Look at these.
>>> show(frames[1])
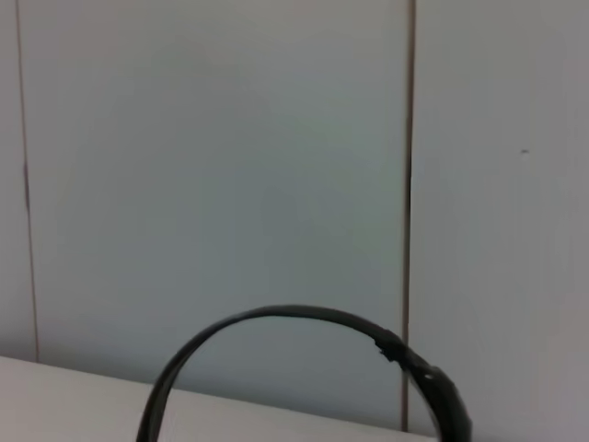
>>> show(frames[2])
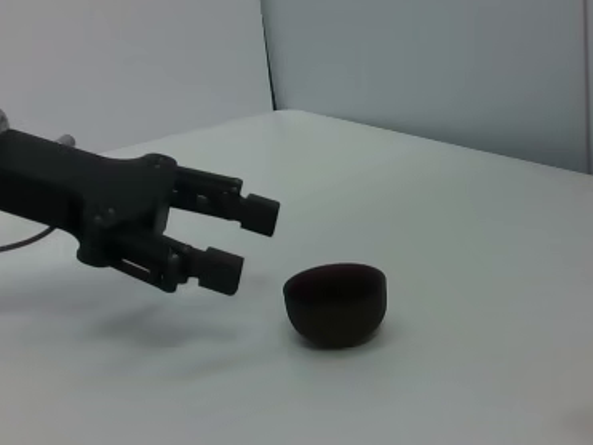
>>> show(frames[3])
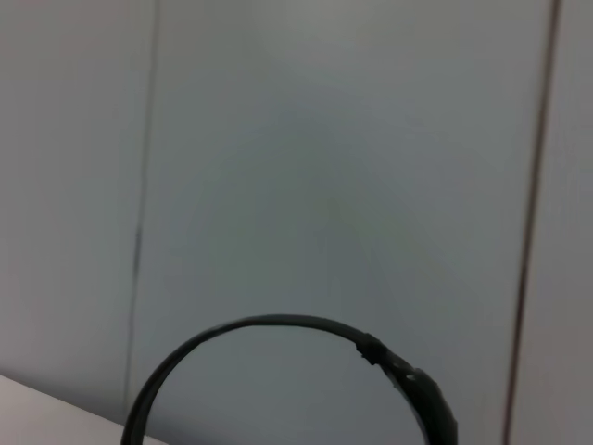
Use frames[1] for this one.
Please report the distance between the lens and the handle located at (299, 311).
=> 47.0cm.
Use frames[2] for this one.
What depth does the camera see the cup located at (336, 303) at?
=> 46.0cm.
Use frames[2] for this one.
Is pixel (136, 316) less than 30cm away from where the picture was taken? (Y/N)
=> N.
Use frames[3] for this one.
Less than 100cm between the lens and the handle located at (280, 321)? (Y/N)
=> Y.
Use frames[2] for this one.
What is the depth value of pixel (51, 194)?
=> 46.5cm.
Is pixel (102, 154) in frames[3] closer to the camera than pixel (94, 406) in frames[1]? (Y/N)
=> N.
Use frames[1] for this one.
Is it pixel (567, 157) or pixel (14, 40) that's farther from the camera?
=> Pixel (14, 40).
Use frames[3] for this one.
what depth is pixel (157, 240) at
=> 56.8cm.
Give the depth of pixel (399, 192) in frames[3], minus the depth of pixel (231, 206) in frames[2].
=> -7.9cm.
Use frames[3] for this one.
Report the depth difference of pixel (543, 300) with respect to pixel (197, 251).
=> -15.6cm.
